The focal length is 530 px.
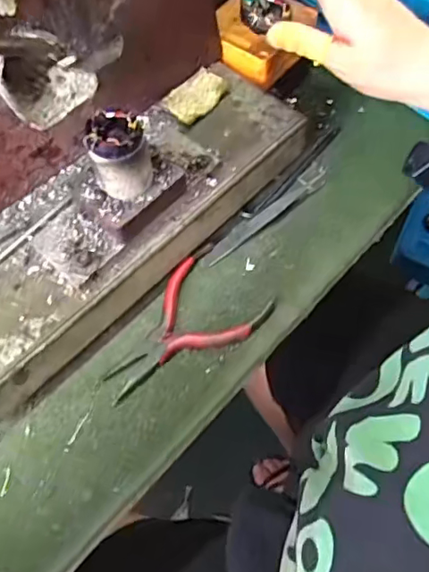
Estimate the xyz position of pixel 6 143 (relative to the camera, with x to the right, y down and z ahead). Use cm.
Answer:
(-13.4, -9.2, 33.3)

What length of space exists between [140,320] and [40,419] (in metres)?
0.090

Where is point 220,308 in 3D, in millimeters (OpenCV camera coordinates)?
(4, 15, 382)

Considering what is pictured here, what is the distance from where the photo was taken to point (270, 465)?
2.879 ft

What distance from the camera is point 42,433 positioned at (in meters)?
0.347

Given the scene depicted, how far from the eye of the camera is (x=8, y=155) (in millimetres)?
339

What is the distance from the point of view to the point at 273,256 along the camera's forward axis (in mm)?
398

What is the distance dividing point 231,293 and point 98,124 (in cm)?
15.4

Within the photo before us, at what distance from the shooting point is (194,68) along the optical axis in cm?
40.5

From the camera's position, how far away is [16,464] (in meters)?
0.339

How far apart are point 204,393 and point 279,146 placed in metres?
0.183

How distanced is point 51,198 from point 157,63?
0.129 meters

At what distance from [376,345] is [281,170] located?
255 millimetres

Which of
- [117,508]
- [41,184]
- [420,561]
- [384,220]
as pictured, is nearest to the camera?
[420,561]

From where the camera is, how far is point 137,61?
0.363m

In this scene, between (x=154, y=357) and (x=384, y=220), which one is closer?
(x=154, y=357)

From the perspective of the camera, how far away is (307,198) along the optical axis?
1.365 ft

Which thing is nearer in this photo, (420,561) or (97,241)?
(420,561)

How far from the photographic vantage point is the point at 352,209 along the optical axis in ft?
1.361

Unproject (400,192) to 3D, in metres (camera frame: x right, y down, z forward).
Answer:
(0.146, -0.074, 0.416)

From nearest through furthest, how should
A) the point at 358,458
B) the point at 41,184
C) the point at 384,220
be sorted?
the point at 358,458 → the point at 41,184 → the point at 384,220

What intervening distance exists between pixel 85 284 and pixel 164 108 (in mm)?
153

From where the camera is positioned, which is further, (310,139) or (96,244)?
(310,139)
